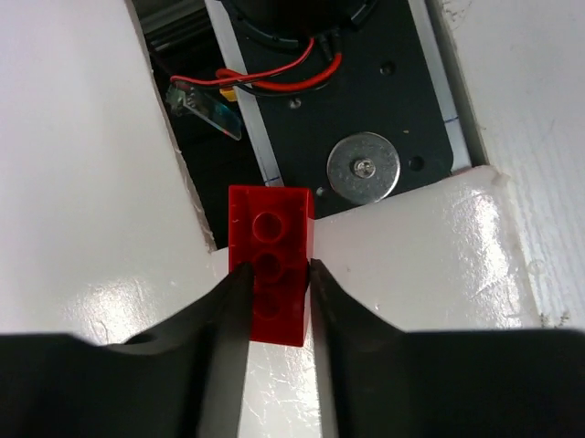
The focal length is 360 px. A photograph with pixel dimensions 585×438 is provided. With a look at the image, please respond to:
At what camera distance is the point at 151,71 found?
16.1 cm

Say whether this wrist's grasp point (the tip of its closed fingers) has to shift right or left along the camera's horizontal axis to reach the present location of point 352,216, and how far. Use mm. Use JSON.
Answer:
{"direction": "right", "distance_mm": 30}

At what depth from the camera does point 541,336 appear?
33mm

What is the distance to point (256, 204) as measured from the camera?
0.457 feet

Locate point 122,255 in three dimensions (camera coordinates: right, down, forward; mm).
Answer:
(-84, 16, 176)

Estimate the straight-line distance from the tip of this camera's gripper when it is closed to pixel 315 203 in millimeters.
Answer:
31

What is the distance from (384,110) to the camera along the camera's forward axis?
14.3 cm

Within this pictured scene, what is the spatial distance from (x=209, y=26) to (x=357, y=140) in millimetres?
81

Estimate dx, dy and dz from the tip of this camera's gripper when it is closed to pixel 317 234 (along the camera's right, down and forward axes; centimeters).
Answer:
(1.6, -1.4, 1.2)

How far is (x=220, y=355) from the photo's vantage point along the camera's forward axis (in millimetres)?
81

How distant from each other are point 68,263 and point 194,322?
5.19 inches

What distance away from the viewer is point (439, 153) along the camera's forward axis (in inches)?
5.59

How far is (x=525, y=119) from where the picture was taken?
14.4cm

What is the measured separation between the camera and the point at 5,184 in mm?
179

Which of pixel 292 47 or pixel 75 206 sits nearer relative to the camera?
pixel 292 47

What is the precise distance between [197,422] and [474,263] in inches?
5.12

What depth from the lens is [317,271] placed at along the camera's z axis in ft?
0.416

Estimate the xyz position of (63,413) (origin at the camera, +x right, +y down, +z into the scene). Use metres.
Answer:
(-0.021, 0.018, 0.033)

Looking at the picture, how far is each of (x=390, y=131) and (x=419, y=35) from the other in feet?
0.132

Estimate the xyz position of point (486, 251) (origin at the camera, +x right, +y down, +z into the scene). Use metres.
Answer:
(0.082, 0.013, 0.153)

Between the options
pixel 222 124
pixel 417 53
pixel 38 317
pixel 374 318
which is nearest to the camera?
pixel 374 318

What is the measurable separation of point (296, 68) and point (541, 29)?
0.097m

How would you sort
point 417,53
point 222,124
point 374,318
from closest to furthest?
point 374,318 < point 417,53 < point 222,124

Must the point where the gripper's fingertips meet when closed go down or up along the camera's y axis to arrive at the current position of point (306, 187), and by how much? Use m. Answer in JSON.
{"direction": "up", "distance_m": 0.032}

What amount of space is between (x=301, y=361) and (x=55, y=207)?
14.2cm

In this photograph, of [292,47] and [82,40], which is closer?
[292,47]
